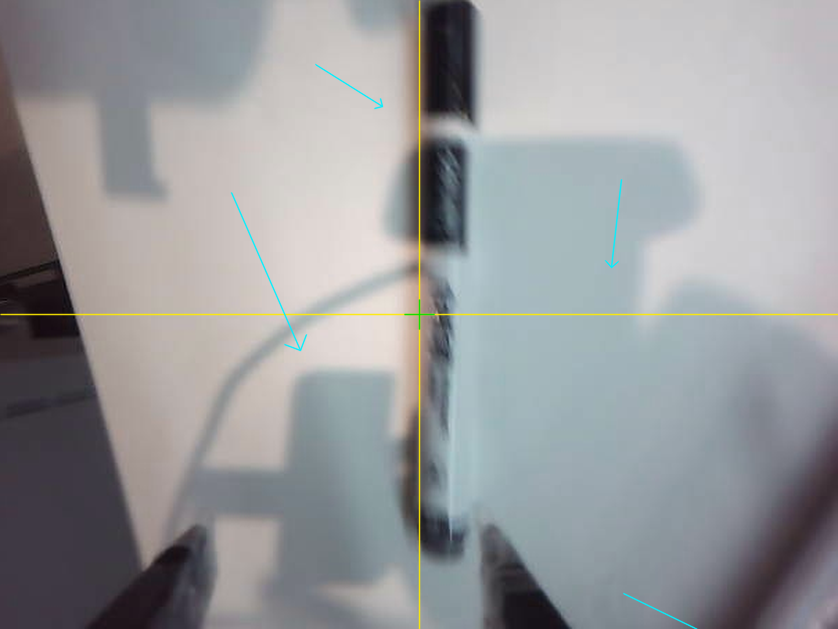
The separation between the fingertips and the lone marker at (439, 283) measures 0.09 meters.
